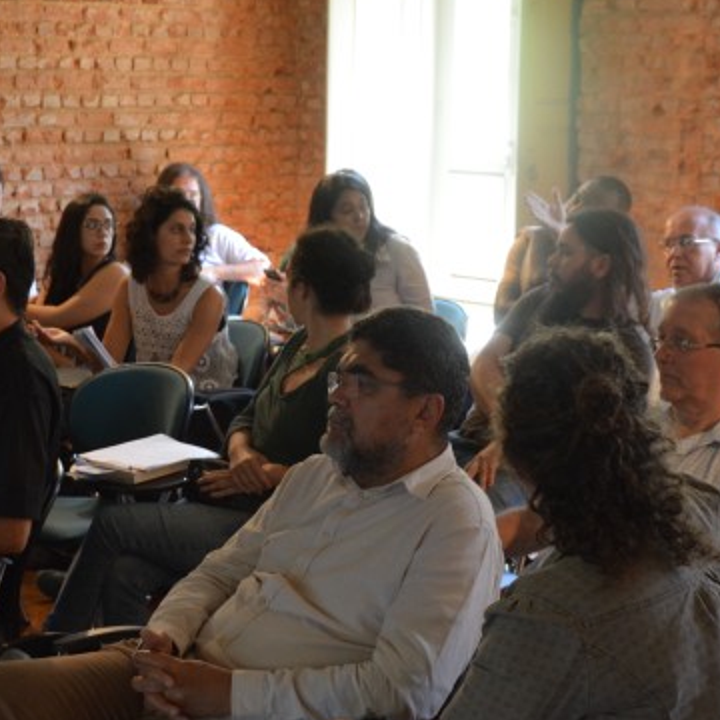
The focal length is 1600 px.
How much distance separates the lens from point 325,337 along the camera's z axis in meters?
4.14

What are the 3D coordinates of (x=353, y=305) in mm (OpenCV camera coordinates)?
(-18, -141, 4111)

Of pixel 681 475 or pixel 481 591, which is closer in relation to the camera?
pixel 681 475

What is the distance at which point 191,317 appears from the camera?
5.73 metres

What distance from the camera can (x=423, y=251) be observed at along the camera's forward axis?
8.94 meters

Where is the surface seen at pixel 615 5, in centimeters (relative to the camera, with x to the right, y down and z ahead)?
(117, -164, 746)

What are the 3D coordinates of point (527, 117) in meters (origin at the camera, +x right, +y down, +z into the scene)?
(0.79, -1.15, 7.66)

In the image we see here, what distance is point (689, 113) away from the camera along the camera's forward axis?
23.7 feet

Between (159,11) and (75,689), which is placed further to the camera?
(159,11)

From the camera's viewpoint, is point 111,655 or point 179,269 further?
point 179,269

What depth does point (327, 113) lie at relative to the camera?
8.72 meters

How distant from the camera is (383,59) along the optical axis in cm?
872

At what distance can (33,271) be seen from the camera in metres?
3.65

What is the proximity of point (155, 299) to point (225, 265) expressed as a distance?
81.6 inches

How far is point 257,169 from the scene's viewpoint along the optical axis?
9317 mm

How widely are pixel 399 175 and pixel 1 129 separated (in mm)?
2226

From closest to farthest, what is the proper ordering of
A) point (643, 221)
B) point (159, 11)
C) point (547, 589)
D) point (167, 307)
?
1. point (547, 589)
2. point (167, 307)
3. point (643, 221)
4. point (159, 11)

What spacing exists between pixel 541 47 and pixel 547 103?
0.26 meters

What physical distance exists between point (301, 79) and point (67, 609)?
18.7 ft

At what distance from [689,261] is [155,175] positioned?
12.9 feet

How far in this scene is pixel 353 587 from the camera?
8.91 ft

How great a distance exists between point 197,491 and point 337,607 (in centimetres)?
164

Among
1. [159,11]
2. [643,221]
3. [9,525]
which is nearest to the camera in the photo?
[9,525]
